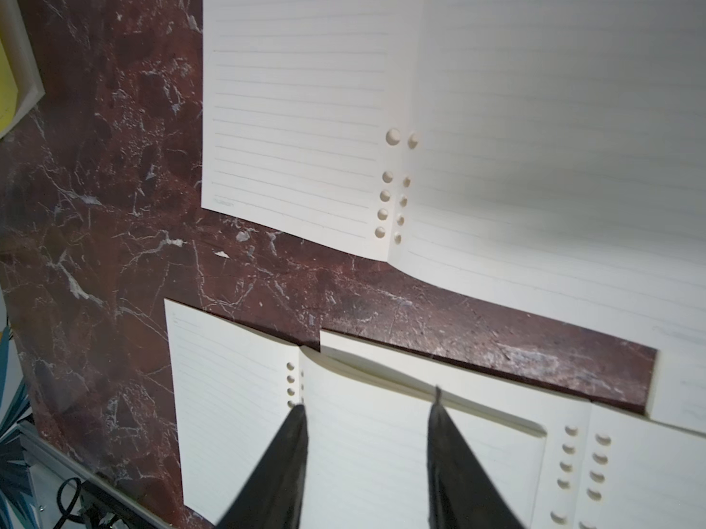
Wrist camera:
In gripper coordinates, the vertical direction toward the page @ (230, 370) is down.
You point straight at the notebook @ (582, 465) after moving 10.3cm right and 7.2cm down.
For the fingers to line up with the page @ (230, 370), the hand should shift 11.0cm left.
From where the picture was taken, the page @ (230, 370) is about 26.1cm away.
